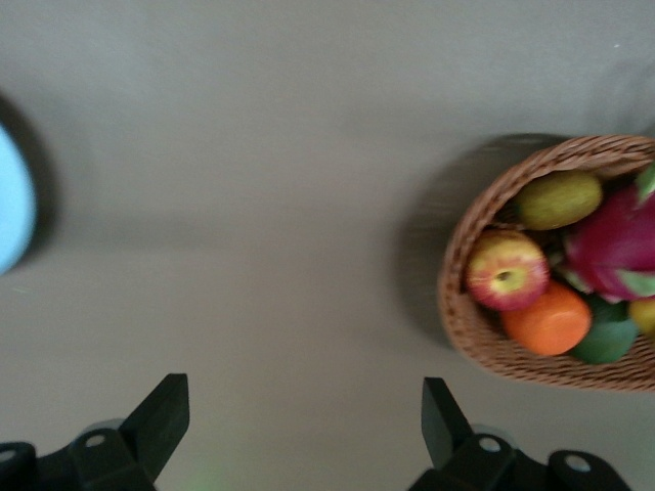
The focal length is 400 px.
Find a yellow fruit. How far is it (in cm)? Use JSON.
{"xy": [558, 198], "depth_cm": 31.9}
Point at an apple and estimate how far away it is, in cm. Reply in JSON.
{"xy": [508, 275], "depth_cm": 33.8}
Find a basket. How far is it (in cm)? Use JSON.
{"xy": [612, 155], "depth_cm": 31.4}
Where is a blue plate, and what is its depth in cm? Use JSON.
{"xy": [16, 186], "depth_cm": 33.8}
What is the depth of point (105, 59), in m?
0.322
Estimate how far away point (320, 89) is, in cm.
34.0
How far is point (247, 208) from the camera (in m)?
0.377
